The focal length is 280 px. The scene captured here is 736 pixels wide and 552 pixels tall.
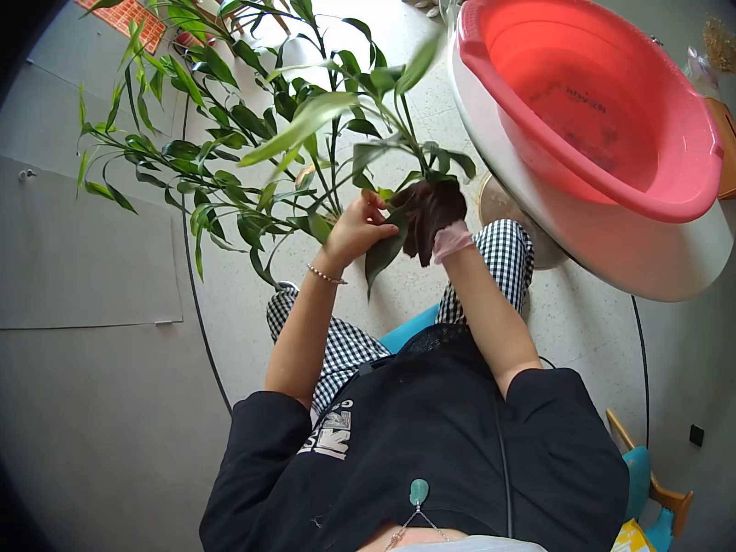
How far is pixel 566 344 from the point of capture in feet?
2.94

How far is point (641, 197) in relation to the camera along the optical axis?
13.9cm

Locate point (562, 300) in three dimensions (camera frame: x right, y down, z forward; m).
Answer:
(0.764, 0.094, 0.920)

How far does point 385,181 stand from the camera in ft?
3.82

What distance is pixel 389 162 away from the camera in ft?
3.77

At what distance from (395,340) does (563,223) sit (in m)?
0.45

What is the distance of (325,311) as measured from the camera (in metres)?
0.35

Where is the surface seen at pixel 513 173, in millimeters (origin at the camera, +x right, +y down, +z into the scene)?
(176, -129, 299)

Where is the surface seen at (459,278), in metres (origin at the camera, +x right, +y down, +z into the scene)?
(0.133, 0.004, 0.396)

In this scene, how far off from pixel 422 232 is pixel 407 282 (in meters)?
0.66

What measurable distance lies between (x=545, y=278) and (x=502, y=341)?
0.78m

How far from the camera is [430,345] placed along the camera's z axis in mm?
494

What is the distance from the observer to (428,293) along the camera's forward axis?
1058mm

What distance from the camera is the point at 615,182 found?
143 millimetres

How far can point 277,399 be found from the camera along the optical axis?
0.32 metres

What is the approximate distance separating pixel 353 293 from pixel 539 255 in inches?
29.89
